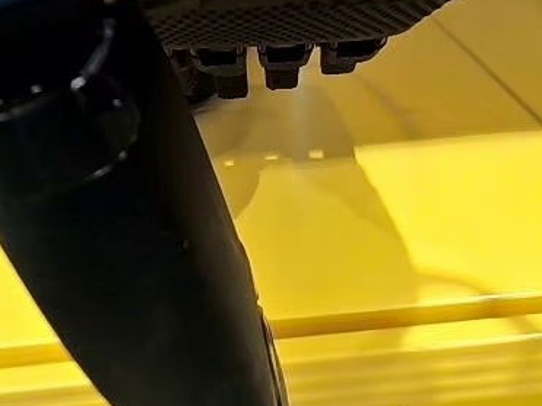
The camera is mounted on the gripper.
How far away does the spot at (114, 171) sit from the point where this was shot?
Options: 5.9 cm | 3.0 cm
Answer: 5.9 cm
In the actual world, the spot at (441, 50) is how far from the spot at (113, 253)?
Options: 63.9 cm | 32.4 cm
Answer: 32.4 cm
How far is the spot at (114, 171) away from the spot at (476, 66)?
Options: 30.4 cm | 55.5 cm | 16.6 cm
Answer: 30.4 cm
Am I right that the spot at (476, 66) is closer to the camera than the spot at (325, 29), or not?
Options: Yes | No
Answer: No
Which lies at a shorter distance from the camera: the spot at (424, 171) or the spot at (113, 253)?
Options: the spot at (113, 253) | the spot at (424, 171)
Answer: the spot at (113, 253)
